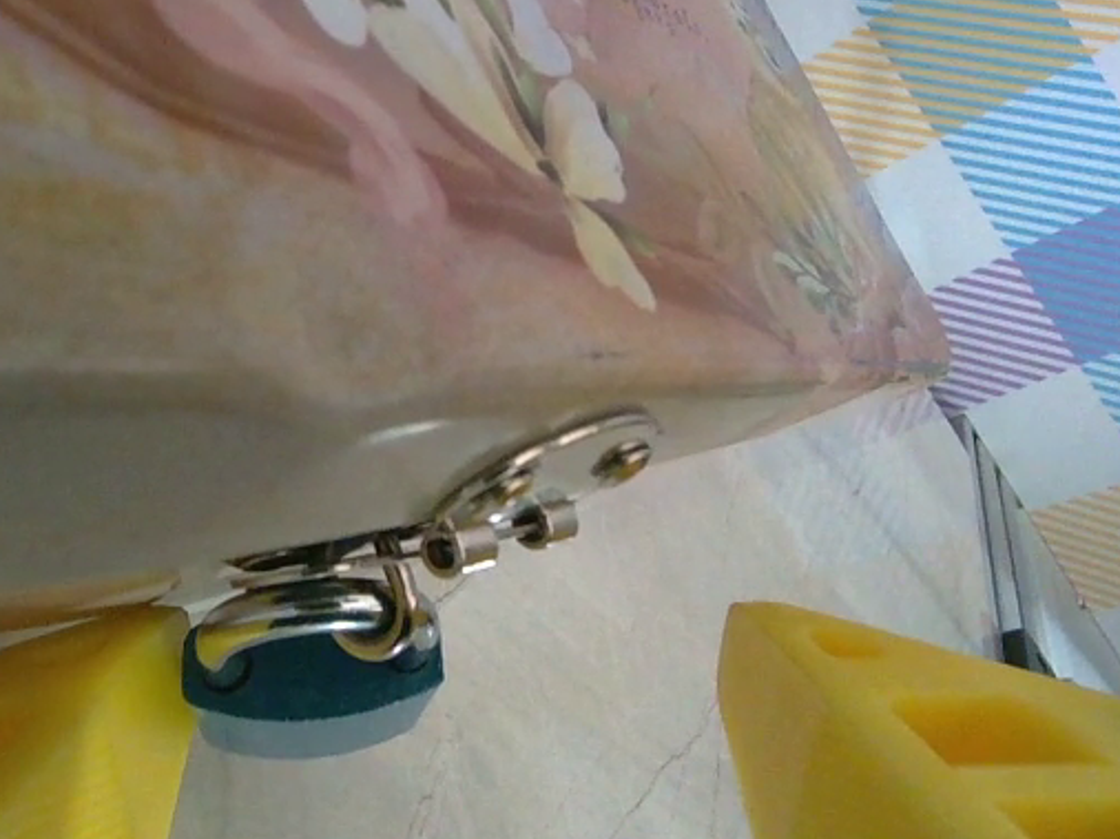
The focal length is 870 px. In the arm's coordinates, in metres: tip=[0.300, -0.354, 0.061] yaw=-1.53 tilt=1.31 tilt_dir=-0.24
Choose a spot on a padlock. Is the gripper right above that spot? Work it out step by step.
Padlock: at (310, 685)
Spot straight below the gripper: (231, 737)
Offset right in the picture ≈ -0.017 m (measured parallel to the ground, though from here the point appears right of the landing spot)
Offset up in the picture ≈ -0.008 m (measured parallel to the ground, though from here the point appears above the landing spot)
Picture right, in the arm's axes = (cos(yaw), sin(yaw)) = (cos(-1.53), sin(-1.53)) = (0.041, -0.999)
Picture up, in the arm's axes = (-sin(yaw), cos(yaw)) = (0.999, 0.041)
Move = offset right * picture right + offset up * picture up = -0.017 * (0.041, -0.999) + (-0.008) * (0.999, 0.041) = (-0.009, 0.017) m
Goal = tip + move = (0.300, -0.354) + (-0.009, 0.017) = (0.291, -0.337) m
Distance to move = sqrt((-0.009)^2 + 0.017^2) = 0.019 m
Lined up (within 0.02 m)? 0.019 < 0.02, so yes
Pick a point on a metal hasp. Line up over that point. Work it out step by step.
Metal hasp: at (530, 477)
Spot straight below the gripper: (231, 737)
Offset right in the picture ≈ -0.015 m (measured parallel to the ground, though from here the point appears right of the landing spot)
Offset up in the picture ≈ 0.005 m
Picture right, in the arm's axes = (cos(yaw), sin(yaw)) = (cos(-1.53), sin(-1.53)) = (0.041, -0.999)
Picture up, in the arm's axes = (-sin(yaw), cos(yaw)) = (0.999, 0.041)
Move = offset right * picture right + offset up * picture up = -0.015 * (0.041, -0.999) + 0.005 * (0.999, 0.041) = (0.004, 0.015) m
Goal = tip + move = (0.300, -0.354) + (0.004, 0.015) = (0.304, -0.339) m
Distance to move = sqrt(0.004^2 + 0.015^2) = 0.016 m
Lined up to begin with (within 0.02 m)? 0.016 < 0.02, so yes
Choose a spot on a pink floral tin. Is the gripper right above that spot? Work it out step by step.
Pink floral tin: at (308, 118)
Spot straight below the gripper: (231, 737)
Offset right in the picture ≈ -0.049 m (measured parallel to the ground, though from here the point appears right of the landing spot)
Offset up in the picture ≈ 0.012 m
Picture right, in the arm's axes = (cos(yaw), sin(yaw)) = (cos(-1.53), sin(-1.53)) = (0.041, -0.999)
Picture up, in the arm's axes = (-sin(yaw), cos(yaw)) = (0.999, 0.041)
Move = offset right * picture right + offset up * picture up = -0.049 * (0.041, -0.999) + 0.012 * (0.999, 0.041) = (0.010, 0.049) m
Goal = tip + move = (0.300, -0.354) + (0.010, 0.049) = (0.310, -0.305) m
Distance to move = sqrt(0.010^2 + 0.049^2) = 0.050 m
Lined up (within 0.02 m)? 0.050 >= 0.02, so no
